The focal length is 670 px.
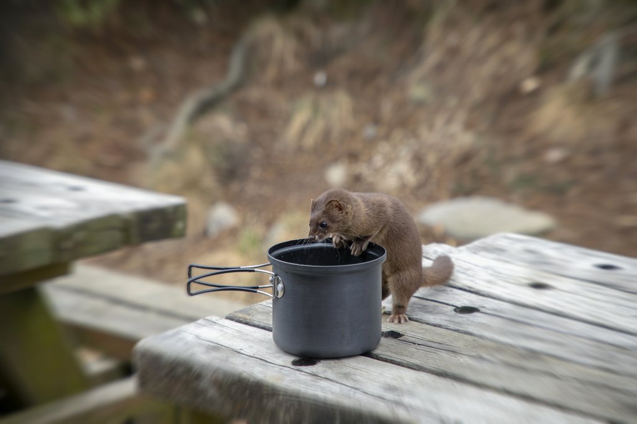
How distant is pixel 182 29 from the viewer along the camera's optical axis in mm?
8219

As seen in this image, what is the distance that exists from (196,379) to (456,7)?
18.0ft

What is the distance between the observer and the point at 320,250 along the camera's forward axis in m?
1.73

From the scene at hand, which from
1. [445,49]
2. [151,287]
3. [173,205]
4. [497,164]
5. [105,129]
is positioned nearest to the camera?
[173,205]

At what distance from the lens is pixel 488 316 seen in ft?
5.95

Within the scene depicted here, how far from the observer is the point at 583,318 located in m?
1.82

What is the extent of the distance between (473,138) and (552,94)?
2.22 ft

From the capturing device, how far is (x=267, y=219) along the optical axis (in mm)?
5820

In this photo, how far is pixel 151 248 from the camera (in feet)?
19.7

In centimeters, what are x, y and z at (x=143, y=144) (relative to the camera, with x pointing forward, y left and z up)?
(696, 181, 70)

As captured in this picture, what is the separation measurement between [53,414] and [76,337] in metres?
0.63

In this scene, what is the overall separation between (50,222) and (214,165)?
435cm

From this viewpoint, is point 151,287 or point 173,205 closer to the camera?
point 173,205

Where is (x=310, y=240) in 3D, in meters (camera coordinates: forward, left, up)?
(1.72, 0.02, -0.07)

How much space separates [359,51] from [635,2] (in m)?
2.62

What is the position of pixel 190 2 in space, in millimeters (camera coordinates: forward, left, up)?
(8250, 1571, 2568)

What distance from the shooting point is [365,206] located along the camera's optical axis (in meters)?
1.78

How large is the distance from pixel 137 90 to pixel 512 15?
4.20 meters

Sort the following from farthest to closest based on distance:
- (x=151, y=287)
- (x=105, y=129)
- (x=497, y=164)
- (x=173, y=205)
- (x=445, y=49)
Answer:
(x=105, y=129)
(x=445, y=49)
(x=497, y=164)
(x=151, y=287)
(x=173, y=205)

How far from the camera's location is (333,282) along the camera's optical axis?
4.66ft

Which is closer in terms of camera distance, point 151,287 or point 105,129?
point 151,287

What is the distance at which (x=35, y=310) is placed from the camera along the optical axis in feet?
9.09

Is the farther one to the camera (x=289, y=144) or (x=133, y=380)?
(x=289, y=144)
